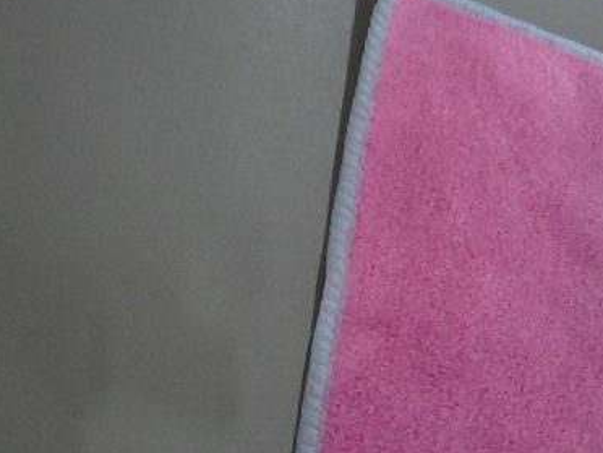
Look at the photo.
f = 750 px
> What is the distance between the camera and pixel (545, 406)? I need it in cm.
26 centimeters
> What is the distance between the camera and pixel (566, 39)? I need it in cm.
28 centimeters
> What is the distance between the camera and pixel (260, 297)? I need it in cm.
22 centimeters
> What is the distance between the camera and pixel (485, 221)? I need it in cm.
26 centimeters
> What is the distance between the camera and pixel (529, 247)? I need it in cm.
27 centimeters
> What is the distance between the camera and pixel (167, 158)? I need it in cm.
21 centimeters
